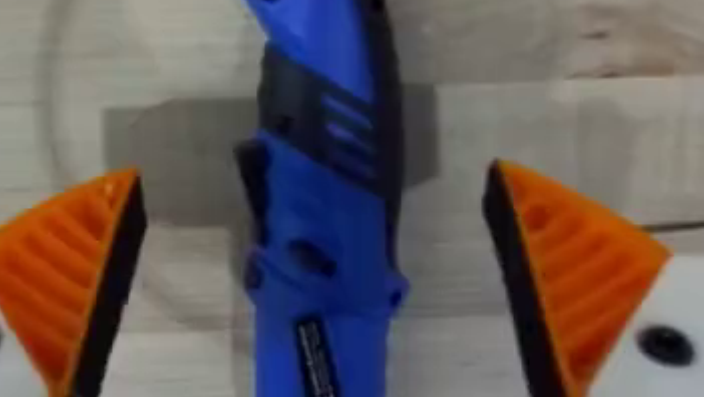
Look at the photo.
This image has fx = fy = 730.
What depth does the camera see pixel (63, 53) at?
24.5 cm
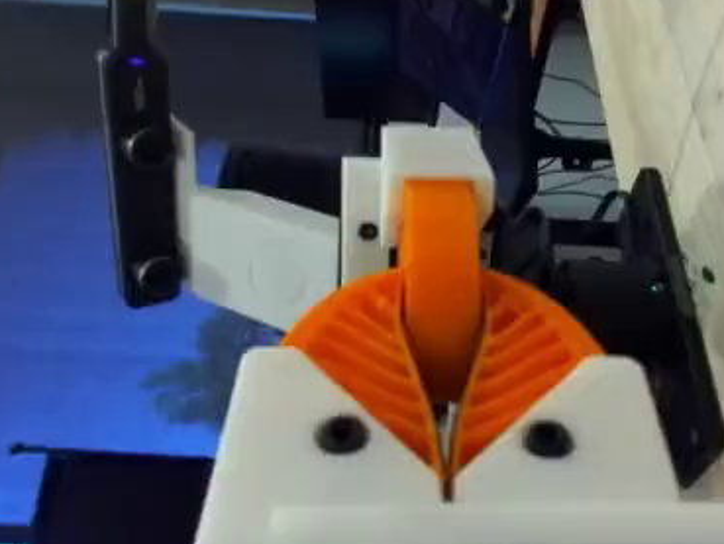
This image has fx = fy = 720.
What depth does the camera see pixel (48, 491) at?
161.6 cm
